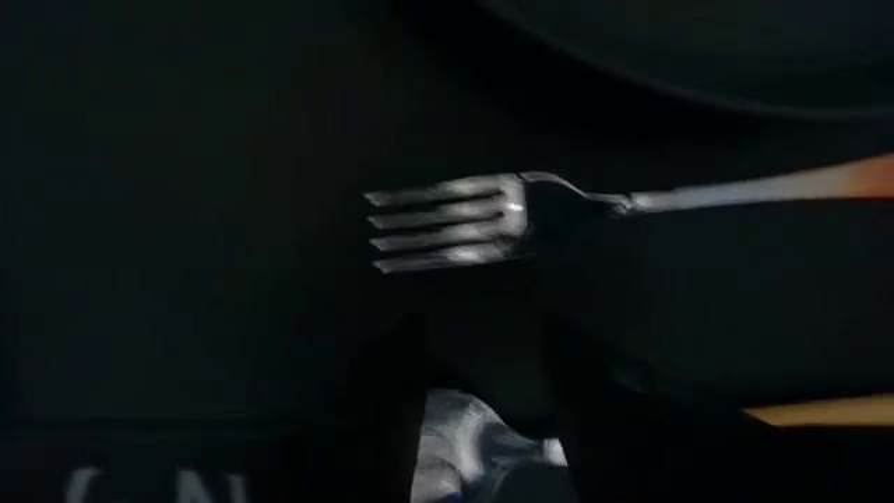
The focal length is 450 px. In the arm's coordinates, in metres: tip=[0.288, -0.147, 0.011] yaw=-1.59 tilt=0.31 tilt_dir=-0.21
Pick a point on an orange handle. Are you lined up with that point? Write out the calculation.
Orange handle: pixel (824, 410)
Going straight down, the gripper lands at: (484, 323)
Offset right in the picture ≈ 0.102 m
Offset up in the picture ≈ -0.028 m
Picture right, in the arm's axes = (cos(yaw), sin(yaw)) = (cos(-1.59), sin(-1.59)) = (-0.019, -1.000)
Picture up, in the arm's axes = (-sin(yaw), cos(yaw)) = (1.000, -0.019)
Move = offset right × picture right + offset up × picture up = 0.102 × (-0.019, -1.000) + (-0.028) × (1.000, -0.019) = (-0.030, -0.101) m
Goal = tip + move = (0.288, -0.147) + (-0.030, -0.101) = (0.258, -0.248) m
Distance to move = √((-0.030)² + (-0.101)²) = 0.105 m
Lined up (within 0.02 m)? 0.105 ≥ 0.02, so no
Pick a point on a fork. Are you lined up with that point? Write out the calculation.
Fork: pixel (447, 222)
Going straight down, the gripper lands at: (484, 323)
Offset right in the picture ≈ -0.010 m
Offset up in the picture ≈ 0.028 m
Picture right, in the arm's axes = (cos(yaw), sin(yaw)) = (cos(-1.59), sin(-1.59)) = (-0.019, -1.000)
Picture up, in the arm's axes = (-sin(yaw), cos(yaw)) = (1.000, -0.019)
Move = offset right × picture right + offset up × picture up = -0.010 × (-0.019, -1.000) + 0.028 × (1.000, -0.019) = (0.028, 0.009) m
Goal = tip + move = (0.288, -0.147) + (0.028, 0.009) = (0.316, -0.138) m
Distance to move = √(0.028² + 0.009²) = 0.029 m
Lined up (within 0.02 m)? 0.029 ≥ 0.02, so no
